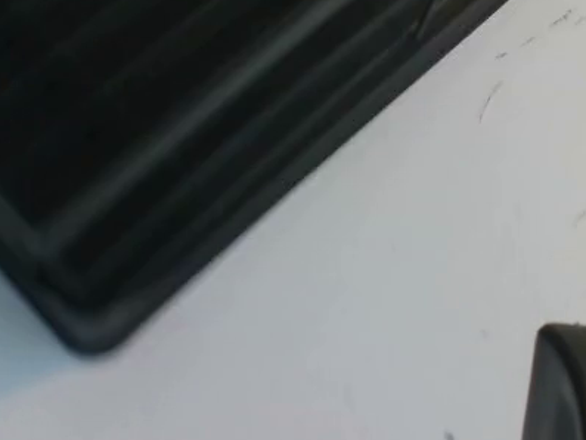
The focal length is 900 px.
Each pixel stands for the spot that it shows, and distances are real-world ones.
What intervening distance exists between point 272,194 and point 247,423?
0.103 meters

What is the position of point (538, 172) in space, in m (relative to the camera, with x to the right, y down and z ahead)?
(0.114, -0.022, 0.421)

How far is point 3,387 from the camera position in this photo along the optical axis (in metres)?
0.392

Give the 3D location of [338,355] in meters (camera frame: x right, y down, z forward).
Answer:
(0.020, 0.059, 0.395)

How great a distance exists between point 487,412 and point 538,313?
0.049m

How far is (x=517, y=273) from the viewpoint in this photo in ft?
1.323

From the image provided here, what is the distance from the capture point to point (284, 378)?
39.2 centimetres

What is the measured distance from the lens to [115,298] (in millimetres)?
389

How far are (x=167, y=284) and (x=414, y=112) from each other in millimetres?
147

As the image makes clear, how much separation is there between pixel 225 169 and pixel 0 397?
139 millimetres

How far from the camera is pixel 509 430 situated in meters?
0.377

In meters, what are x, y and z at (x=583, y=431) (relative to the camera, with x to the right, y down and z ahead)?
(0.027, 0.020, 0.086)

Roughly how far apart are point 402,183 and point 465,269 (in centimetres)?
5.1

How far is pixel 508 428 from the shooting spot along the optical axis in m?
0.377

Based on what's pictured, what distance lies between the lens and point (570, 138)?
1.400ft

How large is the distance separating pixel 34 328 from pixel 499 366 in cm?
20.5

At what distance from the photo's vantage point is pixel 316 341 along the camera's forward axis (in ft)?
1.305

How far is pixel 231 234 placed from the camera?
1.334 feet
